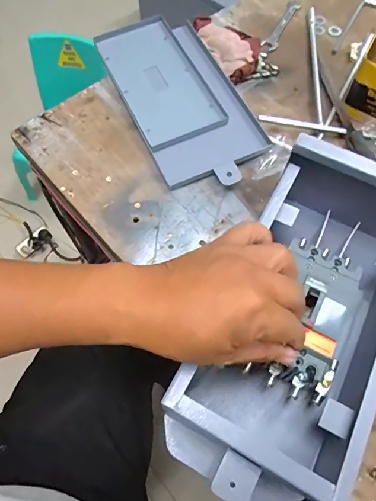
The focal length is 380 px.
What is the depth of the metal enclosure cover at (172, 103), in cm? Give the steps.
Edge pixels: (144, 20), (230, 186)
Real size ≈ 28.2 cm
Size in the image = sqrt((230 - 144)^2 + (186 - 20)^2) = 187 px
Depth = focal length * real size / size in the image = 380 * 28.2 / 187 = 57.3 cm
